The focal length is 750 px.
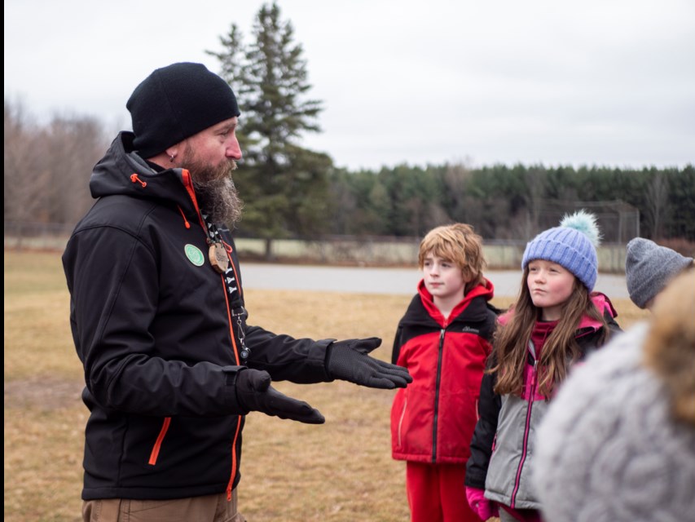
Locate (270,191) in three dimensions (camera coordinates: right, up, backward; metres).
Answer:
(-3.09, 2.81, -30.33)

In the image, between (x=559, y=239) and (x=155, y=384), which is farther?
(x=559, y=239)

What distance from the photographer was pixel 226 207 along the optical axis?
2.41m

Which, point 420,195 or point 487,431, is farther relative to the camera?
point 420,195

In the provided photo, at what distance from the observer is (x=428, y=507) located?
10.5ft

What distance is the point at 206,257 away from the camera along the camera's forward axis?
7.36 feet

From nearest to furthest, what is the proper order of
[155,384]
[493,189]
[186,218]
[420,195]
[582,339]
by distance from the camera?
[155,384]
[186,218]
[582,339]
[493,189]
[420,195]

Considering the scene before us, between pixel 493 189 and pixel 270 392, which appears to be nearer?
pixel 270 392

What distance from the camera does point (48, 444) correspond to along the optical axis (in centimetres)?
630

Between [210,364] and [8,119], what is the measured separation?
42547 mm

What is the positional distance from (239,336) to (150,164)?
0.59 meters

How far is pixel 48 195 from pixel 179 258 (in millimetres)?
41889

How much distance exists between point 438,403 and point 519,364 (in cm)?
52

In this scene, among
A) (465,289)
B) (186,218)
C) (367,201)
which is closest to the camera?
(186,218)

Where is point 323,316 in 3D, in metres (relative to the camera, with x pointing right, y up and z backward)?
(-0.42, -0.96, -12.88)

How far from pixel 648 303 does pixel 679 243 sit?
147cm

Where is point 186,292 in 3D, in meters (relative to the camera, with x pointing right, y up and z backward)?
(-0.45, -0.09, -2.11)

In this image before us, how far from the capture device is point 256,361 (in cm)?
256

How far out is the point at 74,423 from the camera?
6.95 m

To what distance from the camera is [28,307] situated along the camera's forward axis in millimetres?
14538

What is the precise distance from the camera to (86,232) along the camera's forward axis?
2.06m

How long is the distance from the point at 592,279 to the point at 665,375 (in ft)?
7.25

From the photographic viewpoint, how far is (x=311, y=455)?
5.95m
